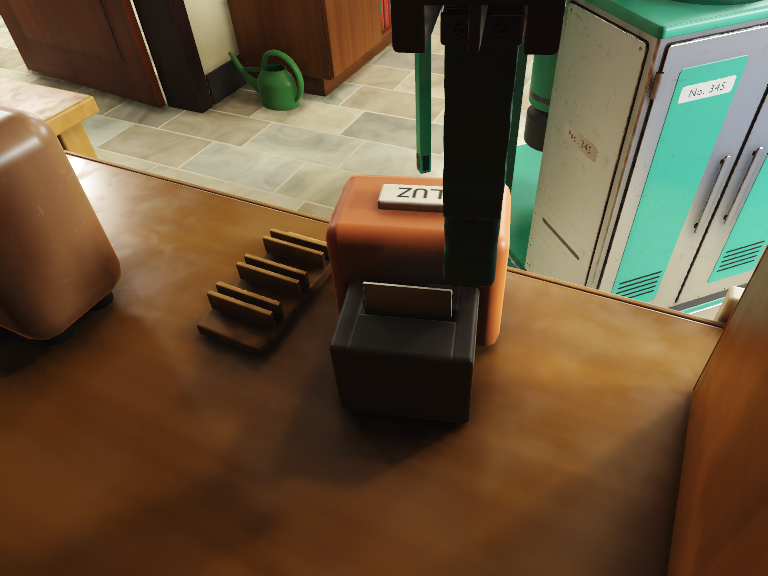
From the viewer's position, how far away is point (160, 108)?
235.3 centimetres

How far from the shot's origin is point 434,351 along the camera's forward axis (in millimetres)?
306

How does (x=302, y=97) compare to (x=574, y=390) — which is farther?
(x=302, y=97)

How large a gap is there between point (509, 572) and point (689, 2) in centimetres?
69.6

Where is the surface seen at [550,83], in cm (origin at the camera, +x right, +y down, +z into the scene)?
(33.4, -41.0, 113.5)

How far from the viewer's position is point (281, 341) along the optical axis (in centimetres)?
39.9

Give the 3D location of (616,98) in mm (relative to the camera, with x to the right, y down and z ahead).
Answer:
(303, -247, 739)

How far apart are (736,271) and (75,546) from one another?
109.1cm

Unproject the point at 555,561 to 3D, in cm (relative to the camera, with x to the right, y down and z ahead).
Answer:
(8.5, 13.6, 28.1)

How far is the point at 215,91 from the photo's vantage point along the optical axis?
91.51 inches

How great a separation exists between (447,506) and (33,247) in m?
0.295

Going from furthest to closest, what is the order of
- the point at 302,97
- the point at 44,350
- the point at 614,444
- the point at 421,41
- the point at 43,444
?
1. the point at 302,97
2. the point at 44,350
3. the point at 43,444
4. the point at 614,444
5. the point at 421,41

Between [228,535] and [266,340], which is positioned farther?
[266,340]

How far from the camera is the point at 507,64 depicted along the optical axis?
0.197 m

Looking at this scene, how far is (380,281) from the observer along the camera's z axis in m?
0.349

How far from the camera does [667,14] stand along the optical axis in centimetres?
66.1

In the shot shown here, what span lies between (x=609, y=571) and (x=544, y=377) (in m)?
0.119

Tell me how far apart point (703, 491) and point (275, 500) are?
0.213 meters

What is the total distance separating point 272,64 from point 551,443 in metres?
2.212

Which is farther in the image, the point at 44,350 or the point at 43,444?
the point at 44,350

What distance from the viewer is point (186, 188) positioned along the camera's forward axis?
0.552 m

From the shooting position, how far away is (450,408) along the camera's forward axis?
0.332 m

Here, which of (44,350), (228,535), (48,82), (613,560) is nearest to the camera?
(613,560)
